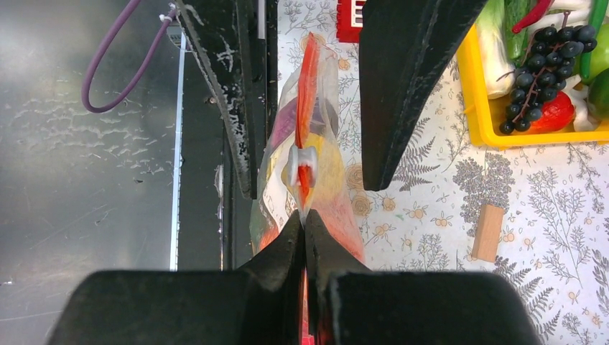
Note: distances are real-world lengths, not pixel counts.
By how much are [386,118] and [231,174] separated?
0.362 metres

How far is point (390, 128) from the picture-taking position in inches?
3.94

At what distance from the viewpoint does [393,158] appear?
0.353ft

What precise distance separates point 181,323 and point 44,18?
64.9 centimetres

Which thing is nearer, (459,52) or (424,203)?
(424,203)

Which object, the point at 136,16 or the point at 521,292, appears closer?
the point at 521,292

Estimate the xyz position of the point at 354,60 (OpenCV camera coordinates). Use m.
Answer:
(0.072, -0.176, 0.474)

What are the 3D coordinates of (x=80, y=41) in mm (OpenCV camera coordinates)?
(-347, -206, 470)

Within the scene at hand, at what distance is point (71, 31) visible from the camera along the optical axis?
47.3 cm

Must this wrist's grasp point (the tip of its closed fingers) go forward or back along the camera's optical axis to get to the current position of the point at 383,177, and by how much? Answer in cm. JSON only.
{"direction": "back", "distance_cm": 3.7}

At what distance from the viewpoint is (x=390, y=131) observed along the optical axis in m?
0.101

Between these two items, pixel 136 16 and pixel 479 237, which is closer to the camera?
pixel 479 237

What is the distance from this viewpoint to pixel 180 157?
1.440ft

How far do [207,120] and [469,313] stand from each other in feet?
1.500

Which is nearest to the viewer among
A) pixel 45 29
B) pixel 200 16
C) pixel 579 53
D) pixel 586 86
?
pixel 200 16

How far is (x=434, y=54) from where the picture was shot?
0.280 ft

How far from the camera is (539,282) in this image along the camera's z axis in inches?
16.57

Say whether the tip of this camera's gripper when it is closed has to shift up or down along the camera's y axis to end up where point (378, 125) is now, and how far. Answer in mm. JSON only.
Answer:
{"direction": "up", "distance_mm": 36}

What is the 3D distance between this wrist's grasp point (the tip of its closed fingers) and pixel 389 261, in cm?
31.1

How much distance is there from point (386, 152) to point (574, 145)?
51.2 centimetres

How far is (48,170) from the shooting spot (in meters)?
0.433

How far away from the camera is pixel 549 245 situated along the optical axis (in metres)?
0.430

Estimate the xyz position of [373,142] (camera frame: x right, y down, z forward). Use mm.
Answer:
(24, -12, 112)

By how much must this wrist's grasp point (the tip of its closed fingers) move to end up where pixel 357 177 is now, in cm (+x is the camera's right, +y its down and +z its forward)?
(7.1, -1.6, 29.2)

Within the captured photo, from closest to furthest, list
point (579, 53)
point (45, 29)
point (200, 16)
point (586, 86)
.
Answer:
point (200, 16) → point (579, 53) → point (586, 86) → point (45, 29)

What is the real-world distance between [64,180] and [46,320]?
0.600ft

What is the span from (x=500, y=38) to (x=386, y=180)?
1.423 ft
